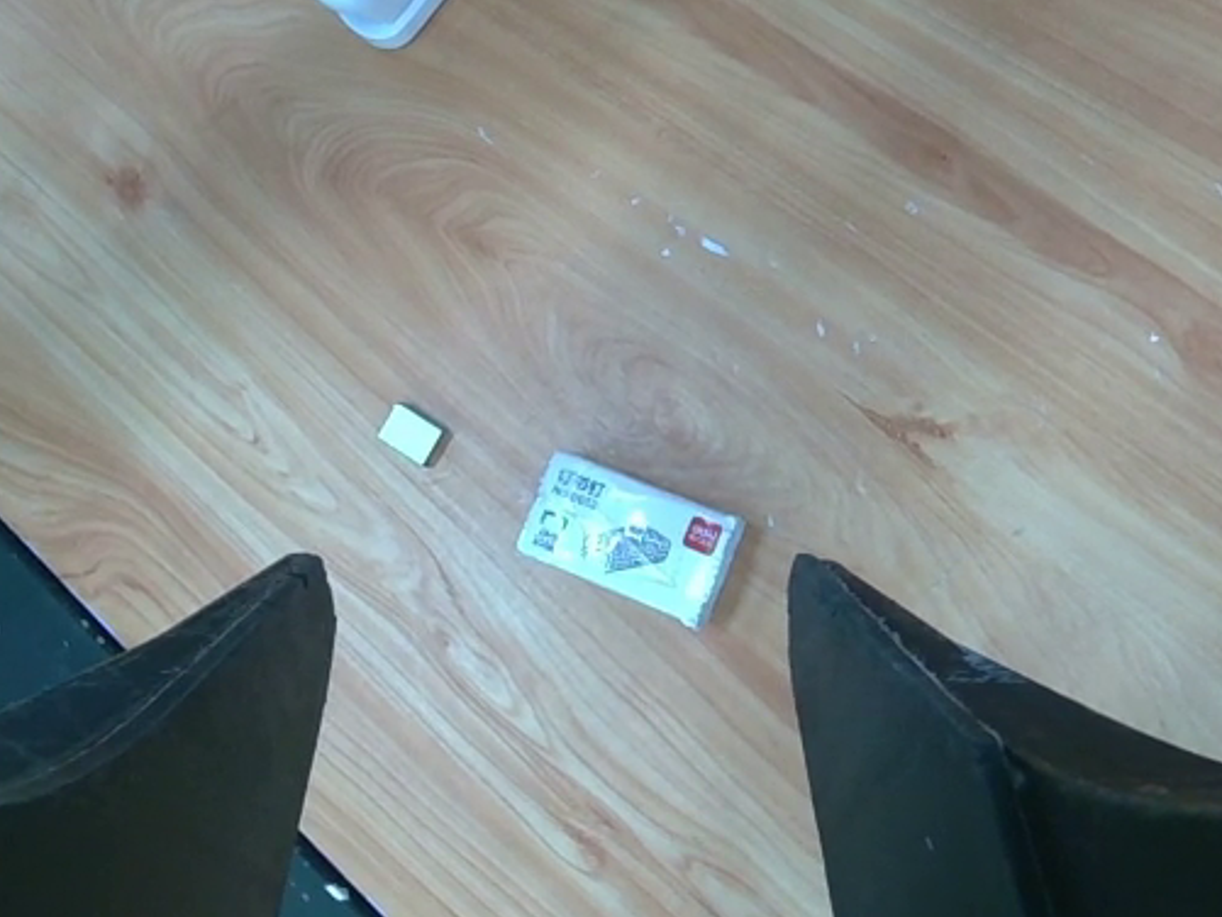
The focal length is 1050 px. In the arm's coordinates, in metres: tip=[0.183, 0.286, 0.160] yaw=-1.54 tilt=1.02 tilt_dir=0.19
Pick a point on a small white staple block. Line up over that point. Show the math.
Small white staple block: pixel (413, 432)
Where the gripper would land: (669, 582)
Gap right in the picture ≈ -0.078 m
Gap up in the picture ≈ 0.045 m
Picture right, in the arm's axes = (cos(yaw), sin(yaw)) = (cos(-1.54), sin(-1.54)) = (0.031, -1.000)
Picture up, in the arm's axes = (-sin(yaw), cos(yaw)) = (1.000, 0.031)
Move = gap right × picture right + gap up × picture up = -0.078 × (0.031, -1.000) + 0.045 × (1.000, 0.031) = (0.043, 0.079) m
Target = tip + move = (0.183, 0.286) + (0.043, 0.079) = (0.226, 0.365) m
Length of the move = √(0.043² + 0.079²) = 0.090 m
Lined up before the move (within 0.02 m)? 0.090 ≥ 0.02, so no
